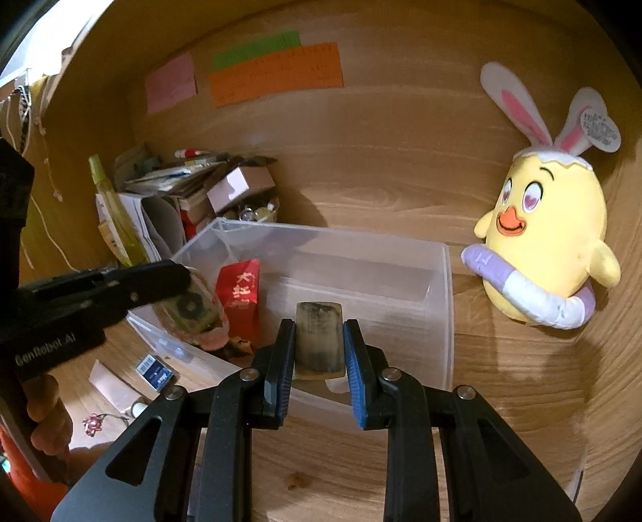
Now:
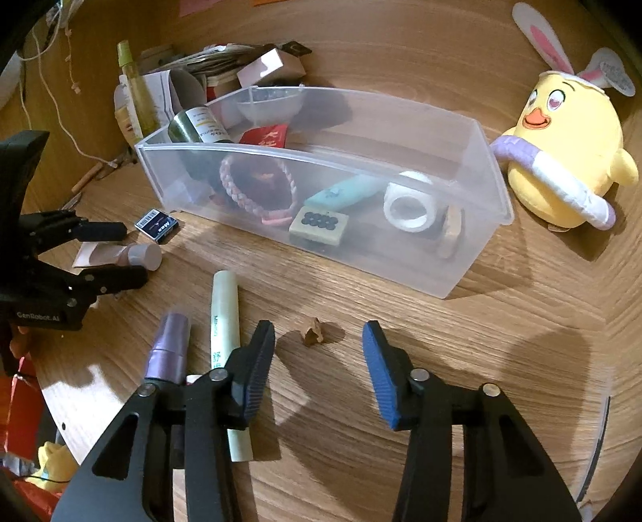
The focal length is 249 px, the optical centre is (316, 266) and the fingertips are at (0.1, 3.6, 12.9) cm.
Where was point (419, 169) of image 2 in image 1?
[391, 295]
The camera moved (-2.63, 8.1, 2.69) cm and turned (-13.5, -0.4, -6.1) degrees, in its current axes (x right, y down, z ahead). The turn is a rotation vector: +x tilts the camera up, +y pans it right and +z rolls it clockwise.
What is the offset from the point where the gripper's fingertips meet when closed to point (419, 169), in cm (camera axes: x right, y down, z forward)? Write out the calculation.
In image 1: (391, 295)
Lens distortion: too large to triangulate
Depth by eye ≈ 23.2 cm
Right of the camera ≈ 10.9 cm
Down from the camera ≈ -10.3 cm
Offset = (right, down, depth) − fingertips = (10.9, -10.3, 23.2) − (0.1, 3.6, 12.9) = (10.8, -13.9, 10.3) cm
Is that point where the fingertips would close? no
